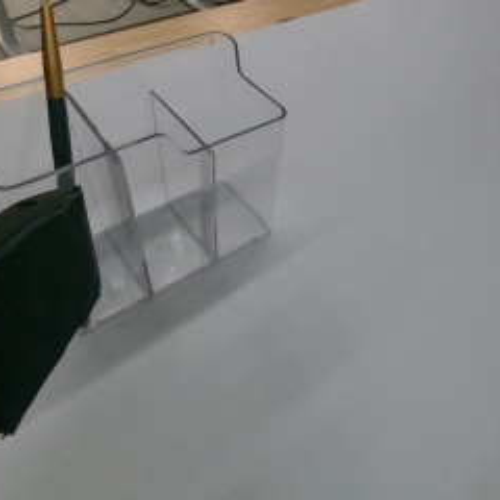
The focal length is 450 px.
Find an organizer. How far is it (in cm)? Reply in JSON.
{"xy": [176, 123], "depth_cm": 21.7}
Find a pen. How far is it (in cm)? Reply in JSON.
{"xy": [57, 109], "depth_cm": 19.0}
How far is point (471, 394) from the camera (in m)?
0.224
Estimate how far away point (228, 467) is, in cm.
19.4
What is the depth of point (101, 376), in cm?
21.4
